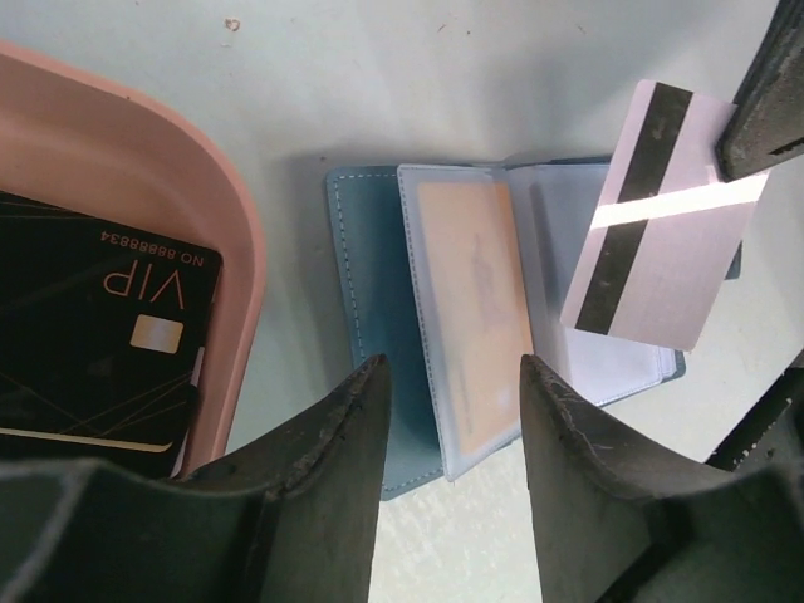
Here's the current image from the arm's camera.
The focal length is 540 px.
Which is nearer to the fingertips of the gripper, the pink tray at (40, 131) or the black VIP credit card?
Answer: It would be the black VIP credit card.
